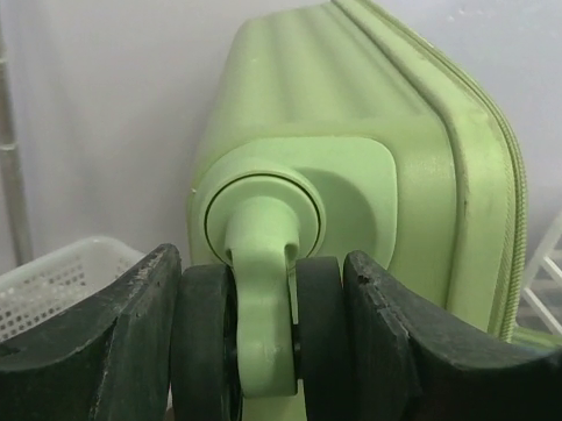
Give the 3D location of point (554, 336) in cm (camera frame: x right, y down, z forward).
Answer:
(39.7, 18.3, 74.0)

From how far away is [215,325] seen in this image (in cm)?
12.0

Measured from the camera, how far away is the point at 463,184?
16.7 centimetres

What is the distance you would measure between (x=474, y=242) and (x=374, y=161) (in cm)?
4.4

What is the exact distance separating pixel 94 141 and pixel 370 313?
1.931ft

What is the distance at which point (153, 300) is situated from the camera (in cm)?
10.5

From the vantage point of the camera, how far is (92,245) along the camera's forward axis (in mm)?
698

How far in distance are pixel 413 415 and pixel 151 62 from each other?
57.6 centimetres

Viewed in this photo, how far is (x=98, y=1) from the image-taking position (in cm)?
53.4

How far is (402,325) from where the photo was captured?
0.286 feet

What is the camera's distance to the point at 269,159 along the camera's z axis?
16.5cm

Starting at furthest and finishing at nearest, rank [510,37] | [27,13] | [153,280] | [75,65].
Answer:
[510,37] → [75,65] → [27,13] → [153,280]

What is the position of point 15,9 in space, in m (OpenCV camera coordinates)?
(-0.282, -0.213, 0.518)

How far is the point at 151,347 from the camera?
10.3 cm

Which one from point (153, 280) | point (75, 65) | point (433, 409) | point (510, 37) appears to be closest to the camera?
point (433, 409)

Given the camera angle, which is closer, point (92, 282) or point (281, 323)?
point (281, 323)

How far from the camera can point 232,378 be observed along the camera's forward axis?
0.126 meters

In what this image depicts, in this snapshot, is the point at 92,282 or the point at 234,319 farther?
the point at 92,282

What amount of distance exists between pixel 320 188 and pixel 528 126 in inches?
27.60

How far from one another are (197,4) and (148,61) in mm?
87

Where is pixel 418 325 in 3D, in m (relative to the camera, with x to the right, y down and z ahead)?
(0.024, 0.020, 0.087)

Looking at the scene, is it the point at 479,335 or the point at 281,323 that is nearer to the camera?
the point at 479,335

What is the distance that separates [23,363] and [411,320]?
0.203 ft
